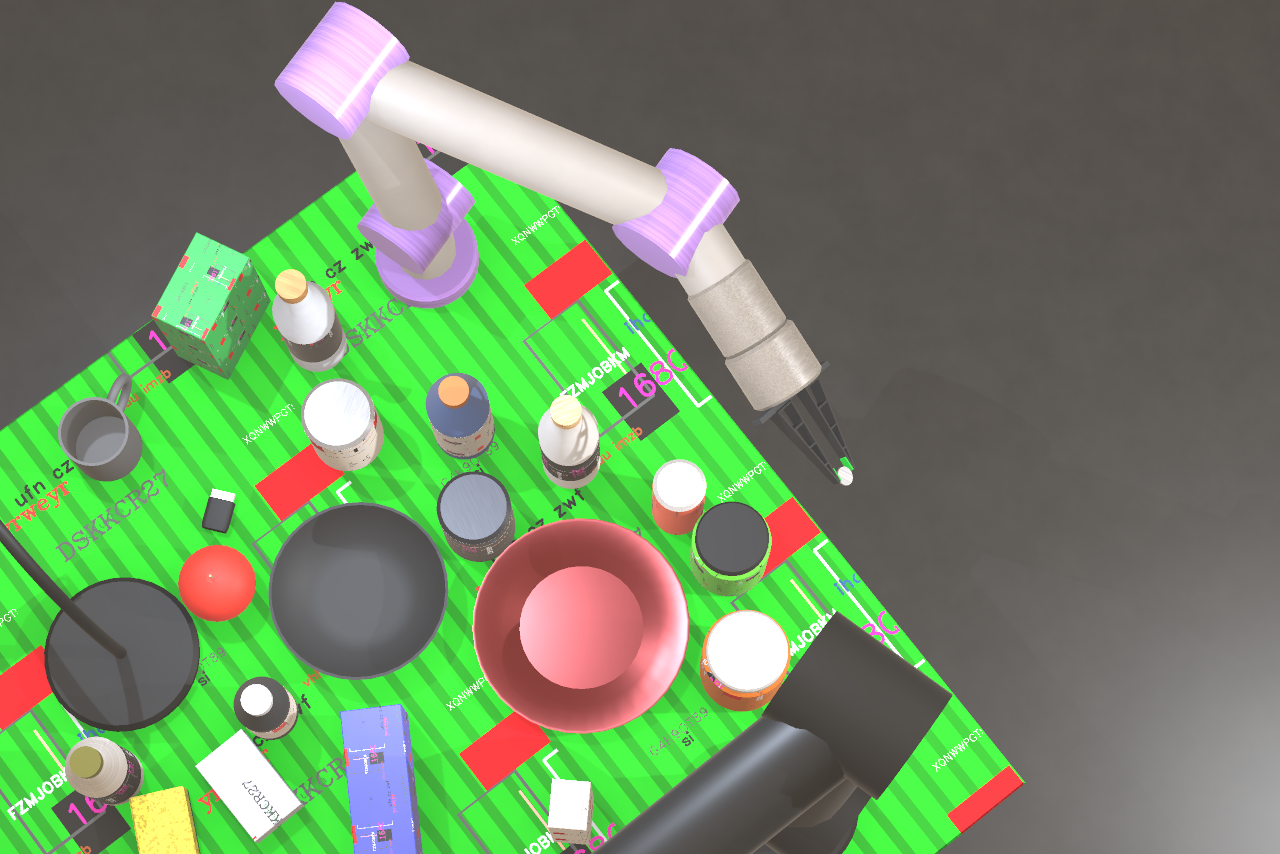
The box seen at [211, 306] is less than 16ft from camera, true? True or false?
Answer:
true
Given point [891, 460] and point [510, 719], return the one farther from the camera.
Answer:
point [891, 460]
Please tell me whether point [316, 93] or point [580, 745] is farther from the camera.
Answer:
point [580, 745]
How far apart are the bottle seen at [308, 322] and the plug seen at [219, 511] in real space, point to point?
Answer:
0.8ft
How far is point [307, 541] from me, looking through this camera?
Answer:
9.0ft
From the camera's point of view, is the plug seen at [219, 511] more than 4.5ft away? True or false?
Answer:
true
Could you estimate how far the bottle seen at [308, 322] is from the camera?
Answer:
8.8ft
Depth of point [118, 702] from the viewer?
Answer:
8.9ft
